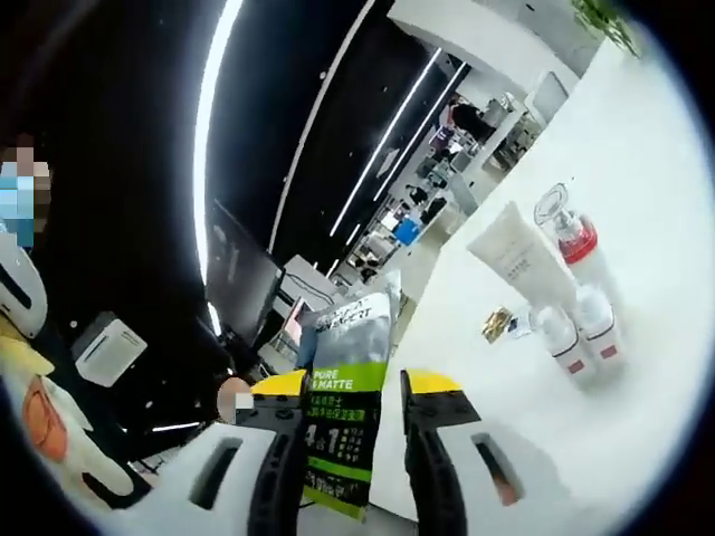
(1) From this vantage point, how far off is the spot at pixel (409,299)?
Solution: Looks like 403.2cm.
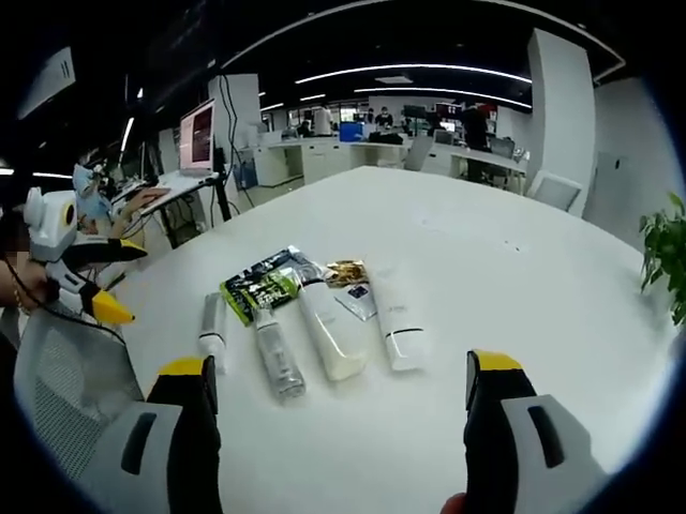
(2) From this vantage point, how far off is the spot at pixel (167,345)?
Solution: Looks like 23.6cm.
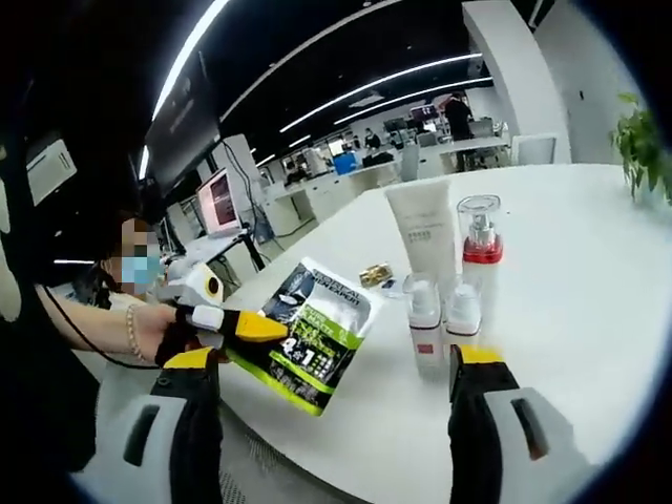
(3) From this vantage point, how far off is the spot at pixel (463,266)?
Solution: Looks like 17.4cm.
